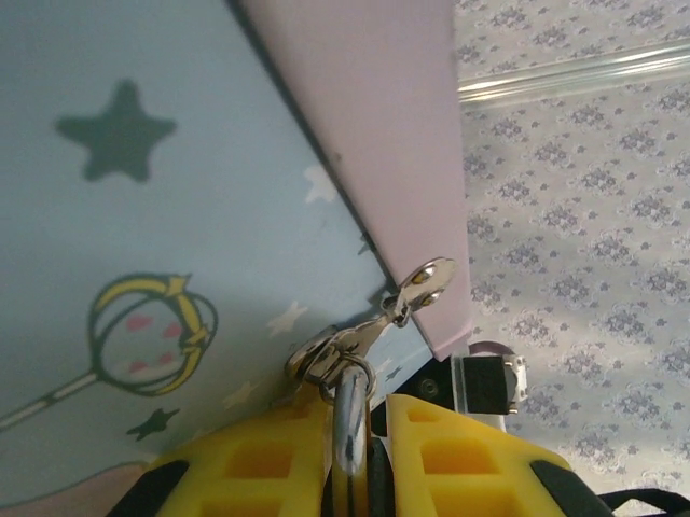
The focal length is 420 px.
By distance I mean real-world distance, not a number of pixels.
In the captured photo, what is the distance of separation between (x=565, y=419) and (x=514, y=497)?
66.1 centimetres

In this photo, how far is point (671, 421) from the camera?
0.580 m

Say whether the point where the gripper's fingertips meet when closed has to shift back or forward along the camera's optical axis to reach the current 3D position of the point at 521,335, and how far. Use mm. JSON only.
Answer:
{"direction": "forward", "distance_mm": 564}

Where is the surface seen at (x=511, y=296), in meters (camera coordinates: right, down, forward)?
(0.258, 0.060, 0.675)

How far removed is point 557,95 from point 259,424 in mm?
818

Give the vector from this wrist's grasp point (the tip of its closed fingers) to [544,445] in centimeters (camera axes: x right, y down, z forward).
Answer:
(28.3, 23.7, 51.9)

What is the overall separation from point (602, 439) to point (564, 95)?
0.558 meters

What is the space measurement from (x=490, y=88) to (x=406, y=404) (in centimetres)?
77.7

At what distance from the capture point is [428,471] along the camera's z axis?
0.068 metres

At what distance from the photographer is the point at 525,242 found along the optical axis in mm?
689

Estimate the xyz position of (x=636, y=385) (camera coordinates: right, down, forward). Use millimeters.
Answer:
(411, 181, 600)

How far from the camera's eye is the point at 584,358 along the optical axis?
62.6 centimetres

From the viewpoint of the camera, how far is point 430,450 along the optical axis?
0.227 ft

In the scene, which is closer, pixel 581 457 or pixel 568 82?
pixel 581 457

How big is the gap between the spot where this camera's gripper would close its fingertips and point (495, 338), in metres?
0.623

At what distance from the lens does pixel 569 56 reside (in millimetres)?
693

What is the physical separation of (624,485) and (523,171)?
1.604 feet

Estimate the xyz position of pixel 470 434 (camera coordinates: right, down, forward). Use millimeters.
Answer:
(20, 30, 71)

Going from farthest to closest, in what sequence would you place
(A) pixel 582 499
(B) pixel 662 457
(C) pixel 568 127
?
1. (C) pixel 568 127
2. (B) pixel 662 457
3. (A) pixel 582 499

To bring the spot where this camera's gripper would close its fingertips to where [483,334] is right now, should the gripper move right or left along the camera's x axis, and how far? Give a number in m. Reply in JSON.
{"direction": "right", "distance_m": 0.211}

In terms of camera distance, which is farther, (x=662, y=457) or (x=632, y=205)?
(x=632, y=205)

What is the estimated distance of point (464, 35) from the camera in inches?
25.47

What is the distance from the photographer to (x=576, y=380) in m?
0.621

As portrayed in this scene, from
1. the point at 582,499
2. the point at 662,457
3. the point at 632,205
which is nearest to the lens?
the point at 582,499

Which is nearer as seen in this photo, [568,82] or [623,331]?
[623,331]

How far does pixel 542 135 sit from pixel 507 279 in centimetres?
26.0

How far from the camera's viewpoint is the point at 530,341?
0.651 metres
